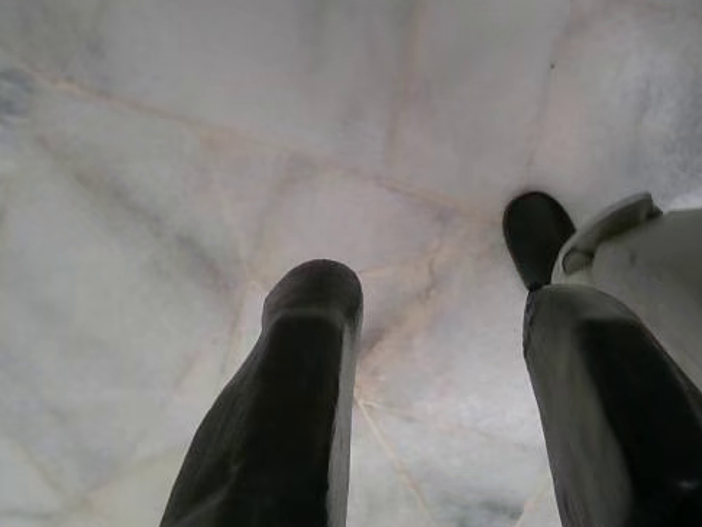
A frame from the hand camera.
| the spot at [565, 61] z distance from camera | 59 centimeters. |
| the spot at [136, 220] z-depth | 71 centimeters. |
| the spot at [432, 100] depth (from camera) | 63 centimeters. |
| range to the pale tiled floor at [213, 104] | 67 centimeters. |
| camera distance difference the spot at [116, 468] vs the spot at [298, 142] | 11 centimeters. |
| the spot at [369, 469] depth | 72 centimeters. |
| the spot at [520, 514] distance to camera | 69 centimeters. |
